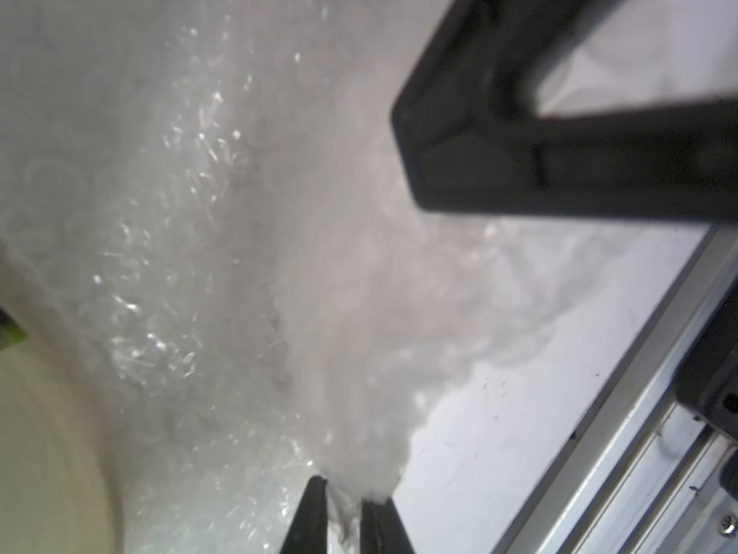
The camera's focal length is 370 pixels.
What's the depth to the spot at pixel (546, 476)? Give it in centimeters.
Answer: About 14.5cm.
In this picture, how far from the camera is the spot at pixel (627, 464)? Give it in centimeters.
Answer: About 15.3cm.
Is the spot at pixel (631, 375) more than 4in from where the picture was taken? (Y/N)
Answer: Y.
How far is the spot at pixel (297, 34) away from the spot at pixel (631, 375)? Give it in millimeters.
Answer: About 159mm.
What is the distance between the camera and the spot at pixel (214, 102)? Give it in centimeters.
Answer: About 9.3cm.
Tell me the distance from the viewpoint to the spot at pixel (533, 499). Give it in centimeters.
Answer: About 14.6cm.
